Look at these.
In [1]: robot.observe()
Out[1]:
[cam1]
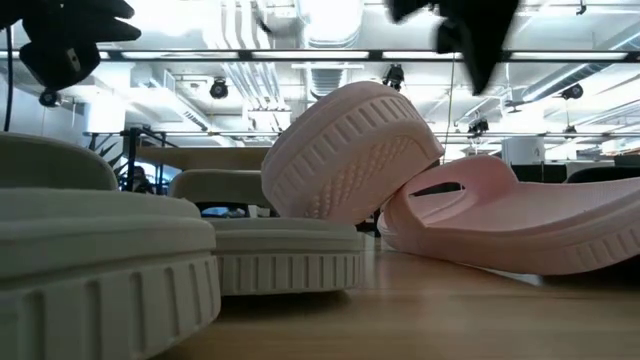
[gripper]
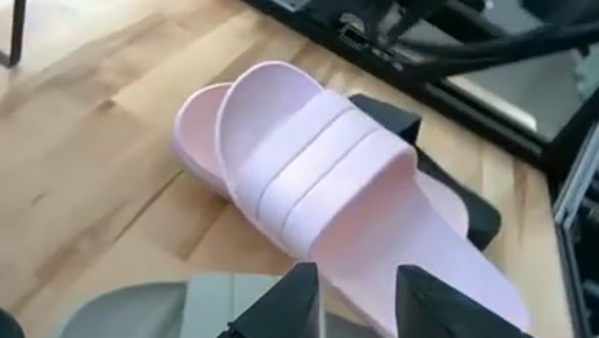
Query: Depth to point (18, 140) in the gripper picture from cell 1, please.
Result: 14.6 inches
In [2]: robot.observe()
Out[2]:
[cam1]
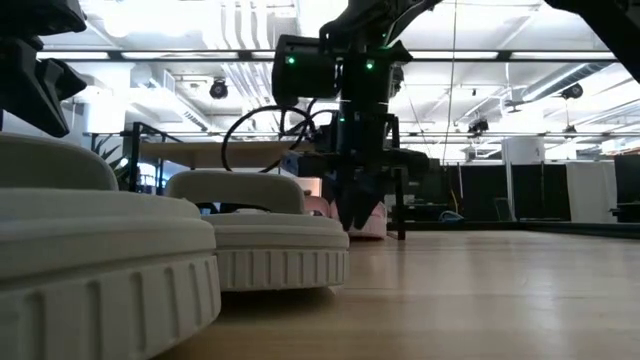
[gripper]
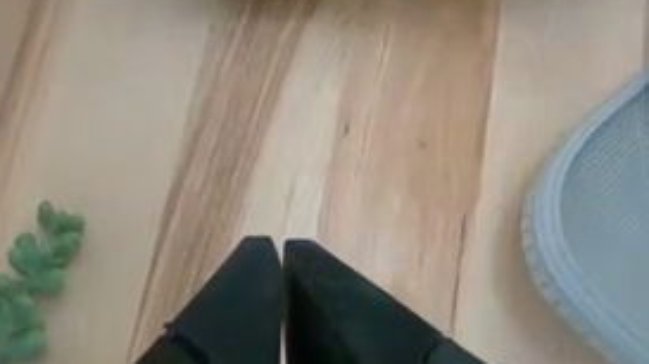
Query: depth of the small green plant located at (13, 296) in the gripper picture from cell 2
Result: 8.4 inches
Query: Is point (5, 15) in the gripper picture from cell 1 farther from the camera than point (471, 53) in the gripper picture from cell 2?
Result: yes
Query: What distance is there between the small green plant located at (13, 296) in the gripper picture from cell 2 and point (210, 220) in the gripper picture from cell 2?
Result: 2.4 inches
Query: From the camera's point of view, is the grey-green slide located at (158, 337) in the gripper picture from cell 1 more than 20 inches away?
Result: no
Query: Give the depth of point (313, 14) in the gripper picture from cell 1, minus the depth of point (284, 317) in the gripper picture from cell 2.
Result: 25.7 inches
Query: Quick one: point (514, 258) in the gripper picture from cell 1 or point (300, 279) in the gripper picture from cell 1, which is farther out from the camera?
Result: point (514, 258) in the gripper picture from cell 1
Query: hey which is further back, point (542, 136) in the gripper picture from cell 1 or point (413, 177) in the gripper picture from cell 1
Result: point (542, 136) in the gripper picture from cell 1
